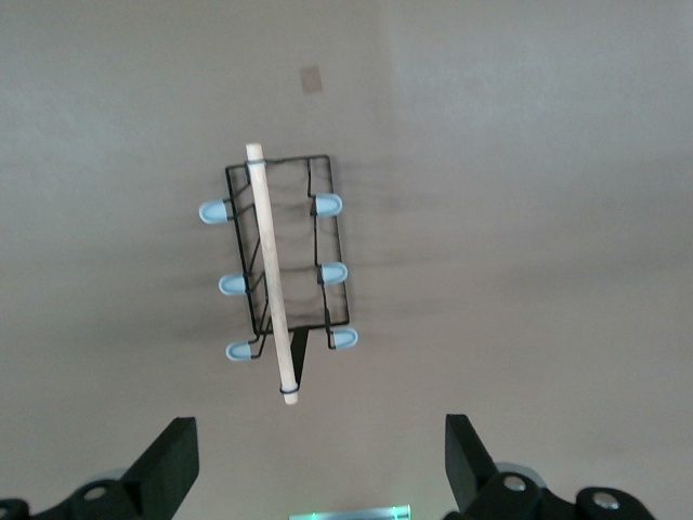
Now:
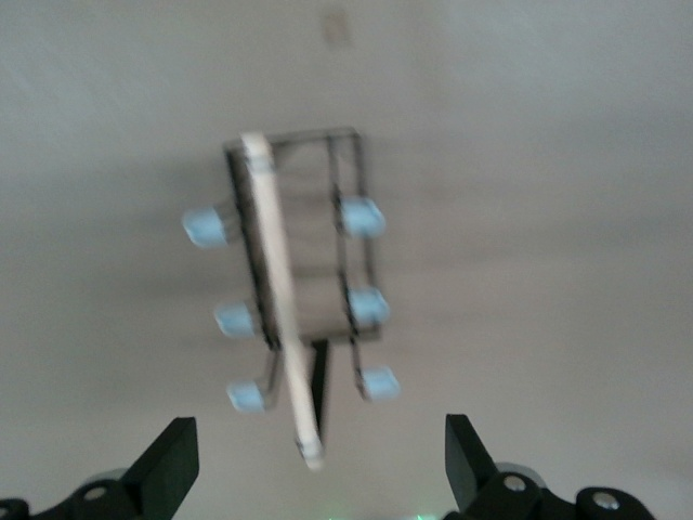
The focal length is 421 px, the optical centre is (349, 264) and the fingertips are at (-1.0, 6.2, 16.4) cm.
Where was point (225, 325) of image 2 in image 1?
[223, 285]
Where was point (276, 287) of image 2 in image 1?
[267, 256]
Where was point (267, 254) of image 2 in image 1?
[261, 231]
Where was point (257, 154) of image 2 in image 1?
[256, 158]
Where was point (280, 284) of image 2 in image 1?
[270, 255]
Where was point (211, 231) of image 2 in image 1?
[218, 213]
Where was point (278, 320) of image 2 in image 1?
[268, 283]
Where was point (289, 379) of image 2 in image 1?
[275, 334]
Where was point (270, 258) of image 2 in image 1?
[263, 234]
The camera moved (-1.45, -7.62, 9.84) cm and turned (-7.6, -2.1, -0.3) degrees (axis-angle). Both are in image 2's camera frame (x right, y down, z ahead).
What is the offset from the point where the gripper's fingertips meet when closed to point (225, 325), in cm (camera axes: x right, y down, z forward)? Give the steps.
In image 1: (223, 285)
Lens distortion: small
Corrected for the turn = (223, 285) rotated by (7.6, 2.1, 0.3) degrees = (239, 229)
Shift in y = 229 - 325 = -96 px
Pixels from centre = 229 - 264 = -35 px
Depth = (focal length * move down - pixels from centre * move ahead) / shift = (421 * (-7.62) - (-35) * 9.84) / (-96) = (-3208.02 - (-344.4)) / (-96) = -2863.62 / (-96) = 29.8 cm
Right of the camera = (x - centre x) * depth / focal length = (225 - 349) * 29.8 / 421 = -8.8 cm
Down from the camera = (y - centre y) * depth / focal length = (325 - 264) * 29.8 / 421 = 4.3 cm
From the fingertips = (right, down, depth) - fingertips = (-8.8, 4.3, 29.8) - (-1.0, 6.2, 16.4) = (-7.8, -1.9, 13.4) cm
Between the fingers? no
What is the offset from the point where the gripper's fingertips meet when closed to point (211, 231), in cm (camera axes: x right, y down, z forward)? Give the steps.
In image 1: (218, 213)
Lens distortion: small
Corrected for the turn = (218, 213) rotated by (7.6, 2.1, 0.3) degrees = (232, 155)
Shift in y = 155 - 231 = -76 px
Pixels from centre = 155 - 264 = -109 px
Depth = (focal length * move down - pixels from centre * move ahead) / shift = (421 * (-7.62) - (-109) * 9.84) / (-76) = (-3208.02 - (-1072.56)) / (-76) = -2135.46 / (-76) = 28.1 cm
Right of the camera = (x - centre x) * depth / focal length = (211 - 349) * 28.1 / 421 = -9.2 cm
Down from the camera = (y - centre y) * depth / focal length = (231 - 264) * 28.1 / 421 = -2.2 cm
From the fingertips = (right, down, depth) - fingertips = (-9.2, -2.2, 28.1) - (-1.0, 6.2, 16.4) = (-8.2, -8.4, 11.7) cm
Between the fingers? no
